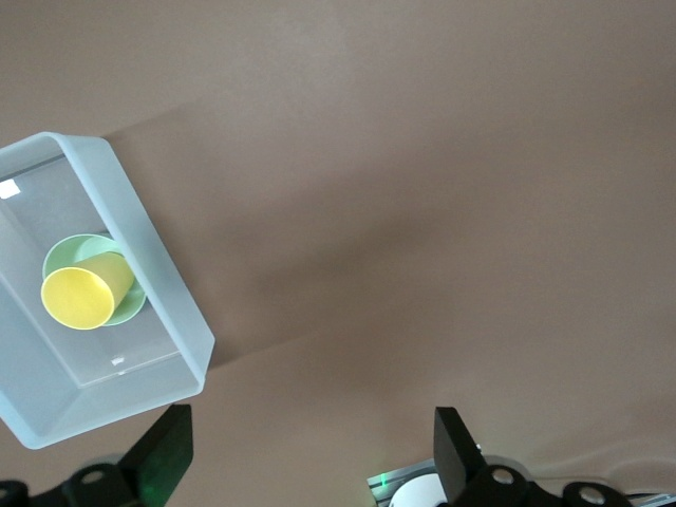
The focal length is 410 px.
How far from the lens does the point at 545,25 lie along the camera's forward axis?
1.519 feet

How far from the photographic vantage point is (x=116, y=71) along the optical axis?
46.0 centimetres

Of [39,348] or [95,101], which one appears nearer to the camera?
[95,101]

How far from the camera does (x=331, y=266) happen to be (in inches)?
21.66

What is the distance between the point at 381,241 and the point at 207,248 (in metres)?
0.229

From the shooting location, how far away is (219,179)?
506 mm

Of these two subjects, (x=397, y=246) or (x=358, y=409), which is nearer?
(x=397, y=246)

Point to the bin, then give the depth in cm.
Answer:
(157, 275), 48.3 cm

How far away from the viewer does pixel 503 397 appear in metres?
0.638

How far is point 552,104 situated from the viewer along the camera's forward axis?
49.2 cm

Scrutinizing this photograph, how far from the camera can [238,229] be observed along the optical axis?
0.528m

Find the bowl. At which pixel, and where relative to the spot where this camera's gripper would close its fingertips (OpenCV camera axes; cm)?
[73, 251], offset (-32.9, -7.0, 35.1)

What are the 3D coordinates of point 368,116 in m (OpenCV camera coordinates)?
(0.032, -0.169, 0.488)

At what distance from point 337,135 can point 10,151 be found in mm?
336

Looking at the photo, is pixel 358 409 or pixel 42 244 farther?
pixel 358 409

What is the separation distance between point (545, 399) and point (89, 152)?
0.711 meters

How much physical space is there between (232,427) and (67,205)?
394 millimetres

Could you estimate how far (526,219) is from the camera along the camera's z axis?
0.541 m

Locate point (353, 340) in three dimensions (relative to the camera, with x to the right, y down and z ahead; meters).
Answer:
(0.017, 0.119, 0.591)

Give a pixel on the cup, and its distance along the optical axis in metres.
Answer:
[86,297], 0.455 metres
